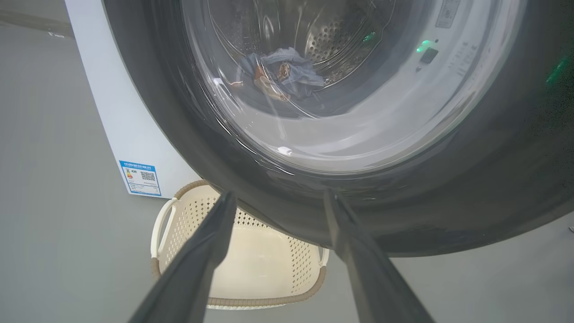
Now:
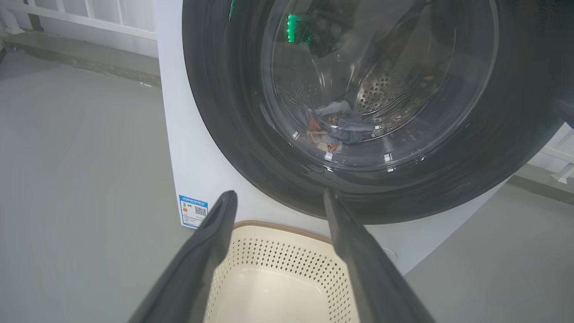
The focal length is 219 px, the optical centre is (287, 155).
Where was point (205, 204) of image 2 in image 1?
[152, 168]
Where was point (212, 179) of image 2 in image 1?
[154, 140]
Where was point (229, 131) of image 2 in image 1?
[164, 82]
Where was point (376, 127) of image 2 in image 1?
[327, 79]
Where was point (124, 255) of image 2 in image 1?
[66, 233]
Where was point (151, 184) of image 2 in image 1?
[83, 154]
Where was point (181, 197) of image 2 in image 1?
[122, 163]
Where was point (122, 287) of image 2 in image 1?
[70, 266]
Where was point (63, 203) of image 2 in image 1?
out of view
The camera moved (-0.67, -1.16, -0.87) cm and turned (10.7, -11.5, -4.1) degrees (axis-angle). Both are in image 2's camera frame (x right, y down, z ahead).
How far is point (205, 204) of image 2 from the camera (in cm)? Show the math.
Match in image 1: (152, 168)
Lens distortion: small
Without the rotation = (152, 168) rotated by (-10.7, 11.5, 4.1) degrees = (202, 199)
Shift in y = 199 - 204 = -5 px, too small to triangulate
Depth ~ 45.1 cm
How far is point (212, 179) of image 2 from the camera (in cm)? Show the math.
Match in image 1: (154, 140)
Lens distortion: small
Without the rotation = (154, 140) rotated by (-10.7, 11.5, 4.1) degrees = (208, 173)
Shift in y = 173 - 179 = -6 px, too small to triangulate
Depth ~ 40.5 cm
